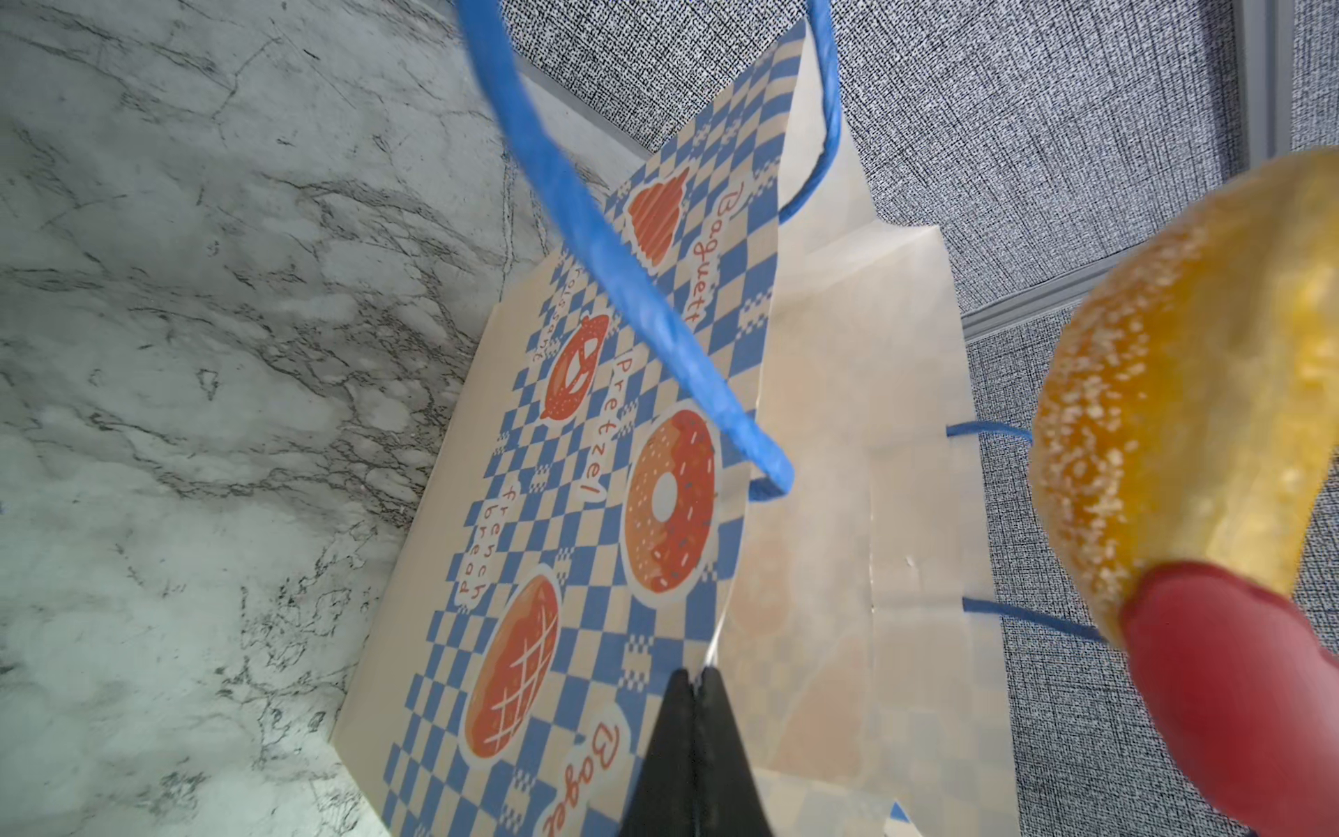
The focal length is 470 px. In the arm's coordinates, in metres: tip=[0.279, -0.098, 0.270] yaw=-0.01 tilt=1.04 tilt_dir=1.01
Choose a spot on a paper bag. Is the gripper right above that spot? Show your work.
Paper bag: at (583, 536)
Spot straight below the gripper: (396, 634)
Error right in the image ~ -0.006 m, after correcting for the viewing angle (in raw pixels, the point is right of the landing spot)
Error up in the image ~ 0.030 m
Image right, in the arm's axes = (cos(yaw), sin(yaw)) = (cos(-0.01), sin(-0.01)) = (1.000, -0.010)
Image up, in the arm's axes = (-sin(yaw), cos(yaw)) = (0.010, 1.000)
Move = error right * image right + error up * image up = -0.006 * (1.000, -0.010) + 0.030 * (0.010, 1.000) = (-0.006, 0.030) m
Target = tip + move = (0.279, -0.098) + (-0.006, 0.030) = (0.273, -0.068) m
Distance to move = sqrt((-0.006)**2 + 0.030**2) = 0.031 m
Lined up (within 0.02 m)? 0.031 >= 0.02, so no
